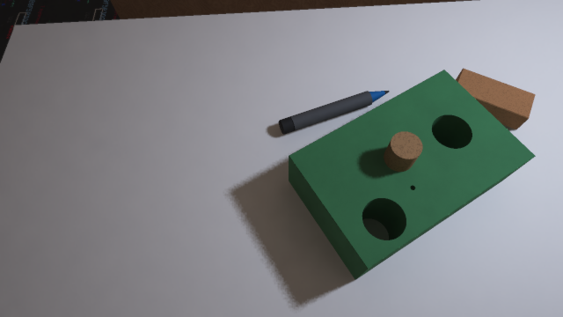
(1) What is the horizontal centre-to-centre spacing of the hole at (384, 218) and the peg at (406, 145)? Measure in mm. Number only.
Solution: 63
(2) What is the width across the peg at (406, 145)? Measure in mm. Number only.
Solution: 28
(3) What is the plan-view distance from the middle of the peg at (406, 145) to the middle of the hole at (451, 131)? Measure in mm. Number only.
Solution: 64
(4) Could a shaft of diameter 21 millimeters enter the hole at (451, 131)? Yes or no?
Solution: Yes
